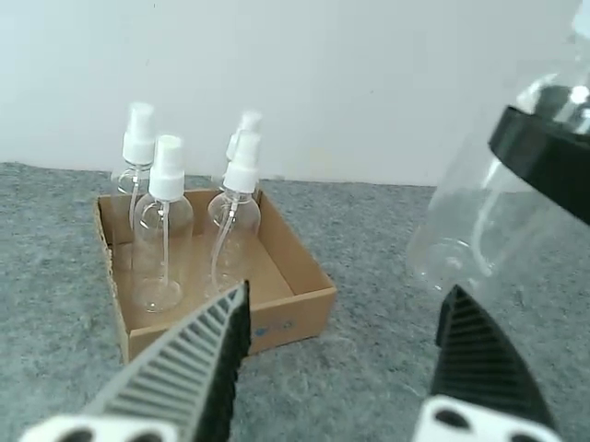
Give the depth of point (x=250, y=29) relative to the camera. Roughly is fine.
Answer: 0.45 m
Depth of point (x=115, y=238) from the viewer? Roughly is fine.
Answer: 0.38 m
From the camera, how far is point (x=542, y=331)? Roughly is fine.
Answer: 0.43 m
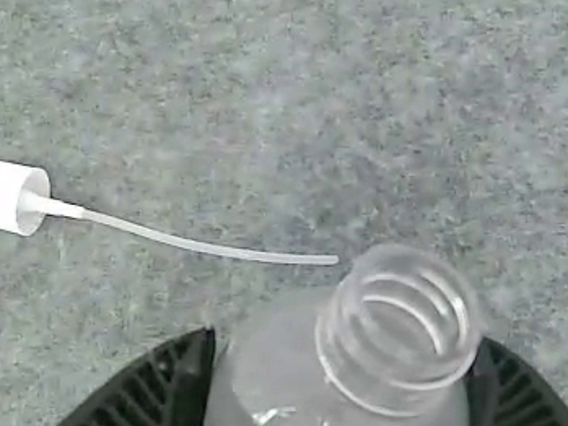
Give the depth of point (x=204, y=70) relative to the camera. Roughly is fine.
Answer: 0.31 m
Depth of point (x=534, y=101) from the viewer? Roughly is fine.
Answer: 0.31 m
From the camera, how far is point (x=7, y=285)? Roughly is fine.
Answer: 0.27 m
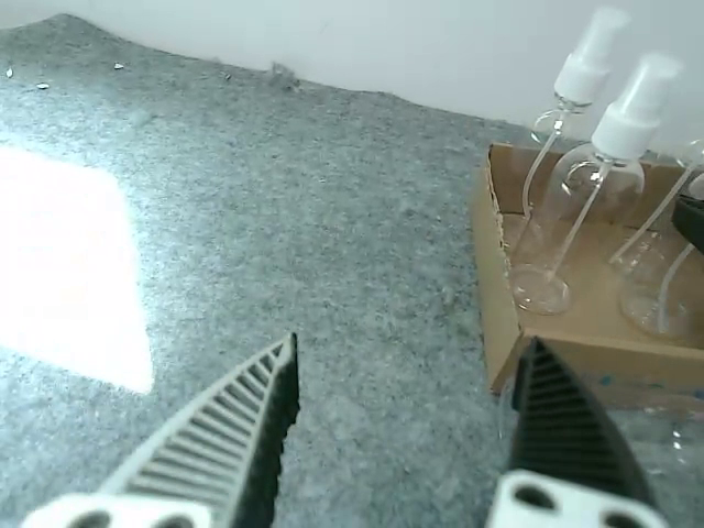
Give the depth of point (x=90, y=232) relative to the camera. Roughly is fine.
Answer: 0.31 m
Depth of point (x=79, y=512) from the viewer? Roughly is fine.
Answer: 0.07 m
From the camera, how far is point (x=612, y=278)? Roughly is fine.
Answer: 0.32 m
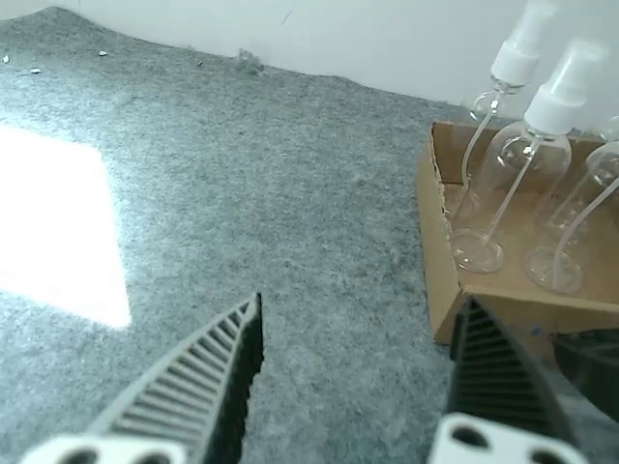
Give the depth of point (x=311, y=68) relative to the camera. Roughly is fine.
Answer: 0.47 m
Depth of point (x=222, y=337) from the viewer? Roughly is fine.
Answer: 0.10 m
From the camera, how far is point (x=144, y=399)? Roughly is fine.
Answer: 0.08 m
